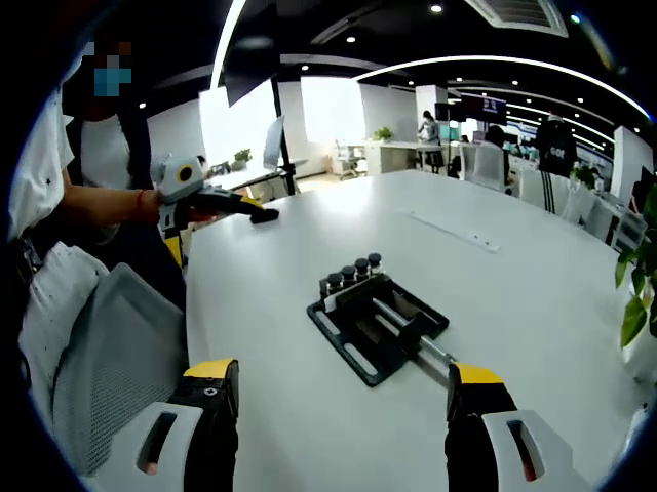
**Question:** Tell me the distance between the spot at pixel (313, 162) and the spot at pixel (368, 113). Give it in m.
**Answer:** Around 2.08 m

**Question:** does the camera sit more than 3 m from the spot at pixel (323, 148)
(yes/no)
**Answer:** Yes

**Question:** What's the spatial distance between the spot at pixel (307, 376) and the spot at pixel (216, 170) in m?
**Answer:** Around 3.62 m

**Question:** Camera-to-spot at pixel (153, 296) range in m?
**Answer:** Around 0.27 m

**Question:** Tell me which of the spot at pixel (313, 162) and the spot at pixel (307, 376) is more distant from the lens.
**Answer:** The spot at pixel (313, 162)

**Question:** Would you say the spot at pixel (368, 113) is behind the spot at pixel (216, 170), depth-wise, from the camera's view? (yes/no)
**Answer:** Yes

**Question:** Is it more than 0.4 m from the camera to the spot at pixel (454, 313)? (yes/no)
**Answer:** No

